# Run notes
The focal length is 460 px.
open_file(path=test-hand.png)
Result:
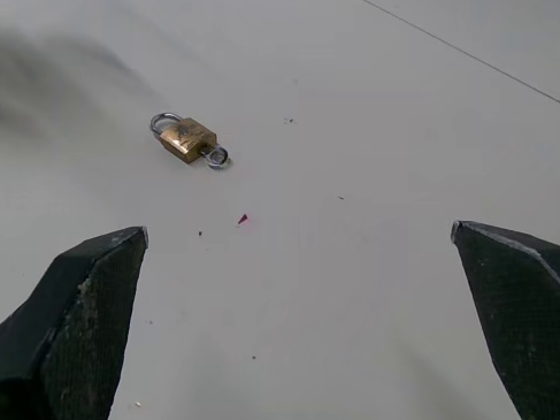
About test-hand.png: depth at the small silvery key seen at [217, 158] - 9.8 in
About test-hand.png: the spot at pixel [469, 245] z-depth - 3.9 in
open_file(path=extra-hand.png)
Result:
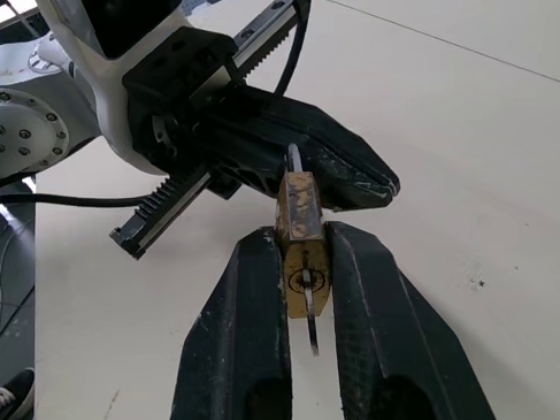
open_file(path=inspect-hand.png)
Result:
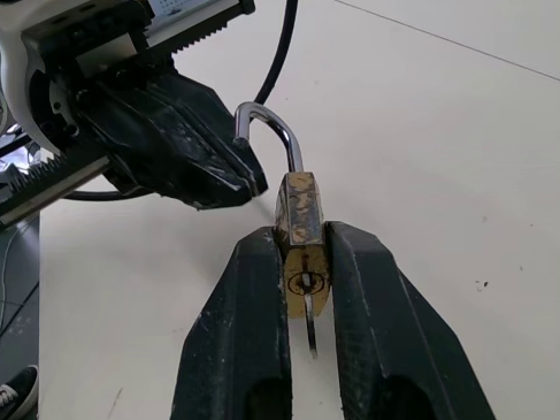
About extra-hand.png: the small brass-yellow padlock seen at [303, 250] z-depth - 3.6 in
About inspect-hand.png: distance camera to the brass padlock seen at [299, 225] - 3.8 in
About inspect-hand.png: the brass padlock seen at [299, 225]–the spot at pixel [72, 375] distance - 8.3 in
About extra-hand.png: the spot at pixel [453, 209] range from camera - 10.1 in
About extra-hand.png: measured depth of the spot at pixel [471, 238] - 9.4 in
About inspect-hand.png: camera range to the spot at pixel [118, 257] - 12.0 in
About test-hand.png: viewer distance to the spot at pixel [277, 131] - 10.4 in
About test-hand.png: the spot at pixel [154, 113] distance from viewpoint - 10.7 in
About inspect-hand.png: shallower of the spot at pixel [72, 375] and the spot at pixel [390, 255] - the spot at pixel [390, 255]
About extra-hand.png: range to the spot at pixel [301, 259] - 3.7 in
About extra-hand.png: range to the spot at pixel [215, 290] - 3.0 in
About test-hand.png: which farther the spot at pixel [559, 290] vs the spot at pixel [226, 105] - the spot at pixel [226, 105]
